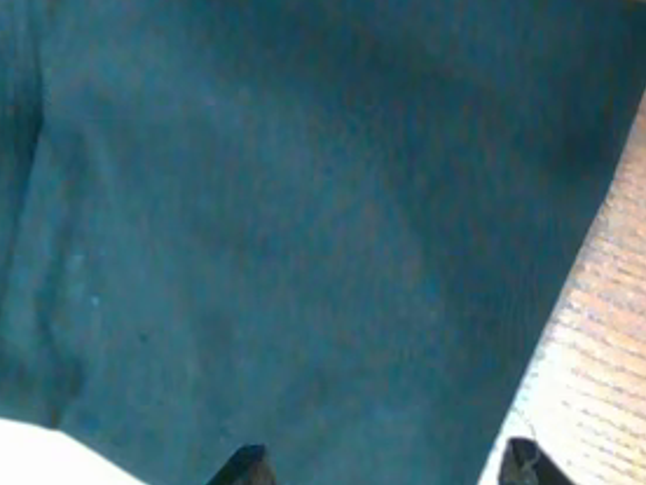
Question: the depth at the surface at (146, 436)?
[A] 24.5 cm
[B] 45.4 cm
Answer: A

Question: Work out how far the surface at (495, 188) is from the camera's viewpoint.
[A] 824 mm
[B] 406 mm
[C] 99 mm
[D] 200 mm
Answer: D

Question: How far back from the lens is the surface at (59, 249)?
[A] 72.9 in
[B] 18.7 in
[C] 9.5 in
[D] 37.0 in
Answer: C

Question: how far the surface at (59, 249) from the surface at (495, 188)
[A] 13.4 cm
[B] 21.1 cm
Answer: A

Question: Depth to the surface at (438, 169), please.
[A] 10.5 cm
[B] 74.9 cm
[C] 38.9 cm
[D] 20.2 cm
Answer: D

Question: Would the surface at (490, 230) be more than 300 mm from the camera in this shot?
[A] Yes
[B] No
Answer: B

